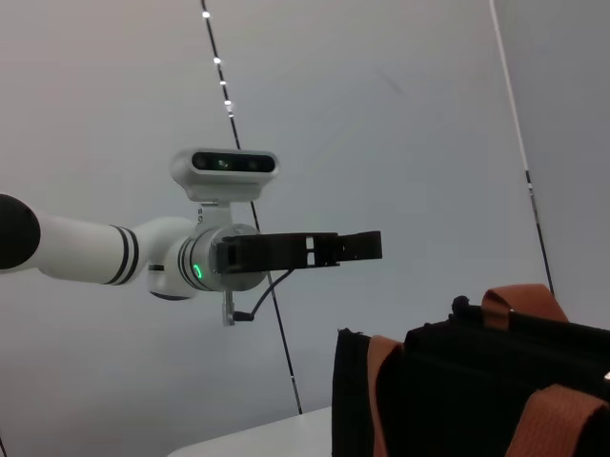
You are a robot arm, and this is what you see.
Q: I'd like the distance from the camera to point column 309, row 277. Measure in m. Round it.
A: 0.80
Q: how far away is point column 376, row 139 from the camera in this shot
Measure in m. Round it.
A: 0.80
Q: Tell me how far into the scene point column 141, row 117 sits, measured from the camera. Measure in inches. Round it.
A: 30
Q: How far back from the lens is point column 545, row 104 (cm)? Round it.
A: 81
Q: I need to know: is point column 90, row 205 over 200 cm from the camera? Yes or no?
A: no
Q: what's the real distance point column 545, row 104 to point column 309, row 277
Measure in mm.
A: 406
